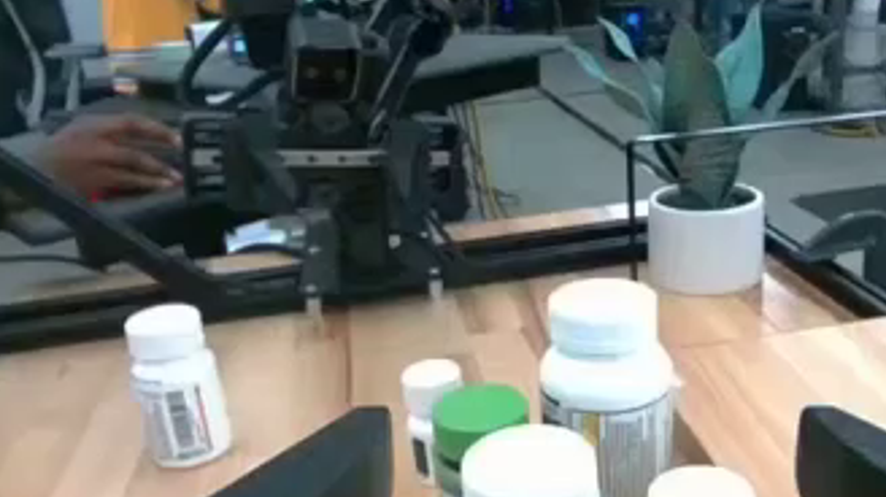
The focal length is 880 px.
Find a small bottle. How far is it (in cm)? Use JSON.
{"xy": [179, 387], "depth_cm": 52.5}
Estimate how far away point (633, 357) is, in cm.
40.1
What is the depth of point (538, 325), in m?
0.70
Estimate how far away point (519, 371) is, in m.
0.63
